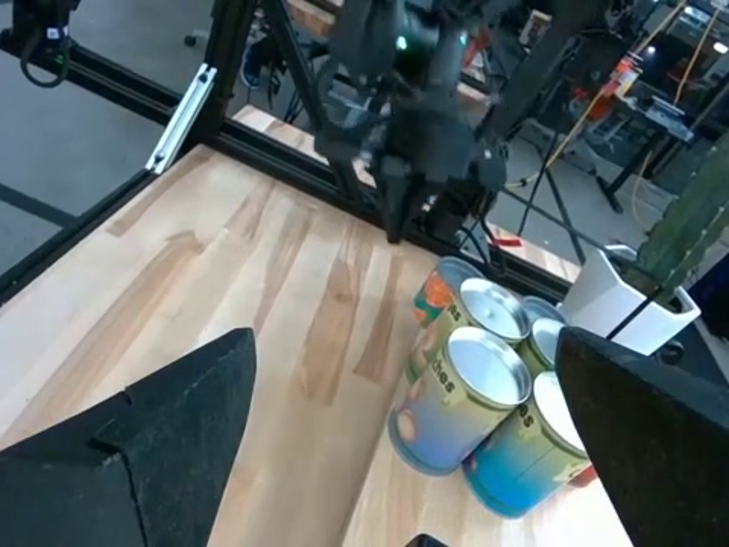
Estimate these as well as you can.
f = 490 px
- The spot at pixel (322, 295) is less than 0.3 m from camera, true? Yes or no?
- no
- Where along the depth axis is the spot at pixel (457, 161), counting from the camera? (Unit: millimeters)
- about 440 mm
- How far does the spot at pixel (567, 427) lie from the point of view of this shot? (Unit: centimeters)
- about 32.8 cm
